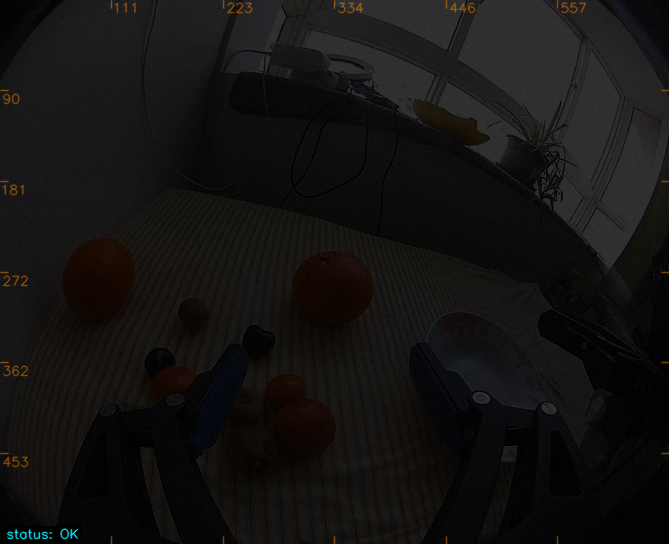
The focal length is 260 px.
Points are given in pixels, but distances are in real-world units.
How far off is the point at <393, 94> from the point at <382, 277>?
110.8 centimeters.
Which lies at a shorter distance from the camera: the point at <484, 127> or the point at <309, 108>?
The point at <309, 108>.
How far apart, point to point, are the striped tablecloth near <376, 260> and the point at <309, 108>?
29.5 centimeters.
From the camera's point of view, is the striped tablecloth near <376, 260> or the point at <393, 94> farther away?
The point at <393, 94>.
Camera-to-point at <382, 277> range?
31.6 centimeters.
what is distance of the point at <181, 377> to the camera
12.5 centimeters.
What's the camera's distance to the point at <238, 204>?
34.2 centimeters.
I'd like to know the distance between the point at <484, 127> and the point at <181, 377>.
150.7 centimeters.
